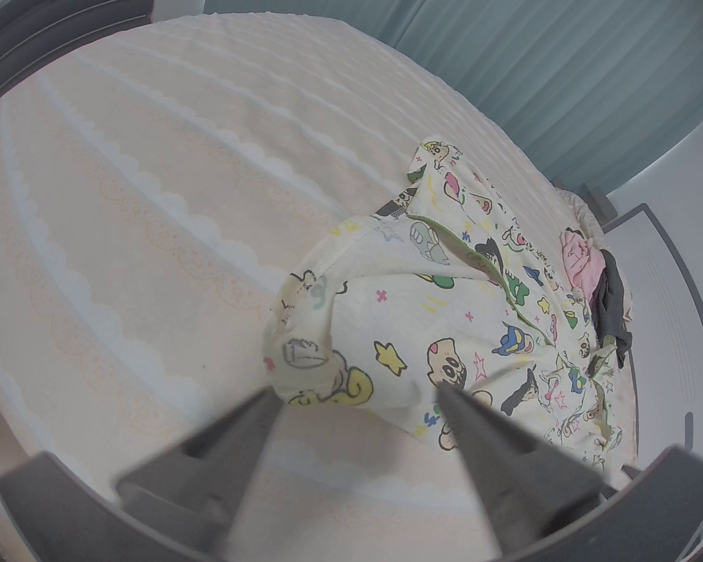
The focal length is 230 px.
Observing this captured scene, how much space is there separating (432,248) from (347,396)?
142 mm

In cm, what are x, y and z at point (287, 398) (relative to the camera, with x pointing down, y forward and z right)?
(5.6, 10.0, -3.1)

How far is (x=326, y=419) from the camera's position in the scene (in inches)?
4.09

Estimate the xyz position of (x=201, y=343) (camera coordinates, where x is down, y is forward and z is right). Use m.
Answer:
(0.031, 0.097, -0.073)

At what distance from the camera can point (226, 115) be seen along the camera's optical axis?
0.162m

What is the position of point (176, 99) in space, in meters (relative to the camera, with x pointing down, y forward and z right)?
(-0.172, 0.146, -0.171)

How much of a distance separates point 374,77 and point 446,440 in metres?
0.573

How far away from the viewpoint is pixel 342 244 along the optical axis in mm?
148

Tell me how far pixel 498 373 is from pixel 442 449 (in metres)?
0.086

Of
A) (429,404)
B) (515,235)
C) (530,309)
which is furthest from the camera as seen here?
(515,235)

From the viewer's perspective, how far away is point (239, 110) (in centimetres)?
17.1

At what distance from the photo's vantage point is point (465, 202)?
256 mm

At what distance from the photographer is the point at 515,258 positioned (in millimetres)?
272

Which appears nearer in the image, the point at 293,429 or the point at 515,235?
the point at 293,429

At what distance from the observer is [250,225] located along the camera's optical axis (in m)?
0.134

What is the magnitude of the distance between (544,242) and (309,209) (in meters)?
0.489

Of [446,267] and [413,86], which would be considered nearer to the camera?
[446,267]

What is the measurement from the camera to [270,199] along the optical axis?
14.8 cm

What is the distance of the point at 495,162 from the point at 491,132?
0.340 metres

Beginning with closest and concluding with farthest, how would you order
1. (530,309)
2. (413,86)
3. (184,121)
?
(184,121)
(530,309)
(413,86)

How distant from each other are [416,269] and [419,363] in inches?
2.67

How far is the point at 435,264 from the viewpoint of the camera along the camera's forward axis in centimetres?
17.4

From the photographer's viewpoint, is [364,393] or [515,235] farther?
[515,235]
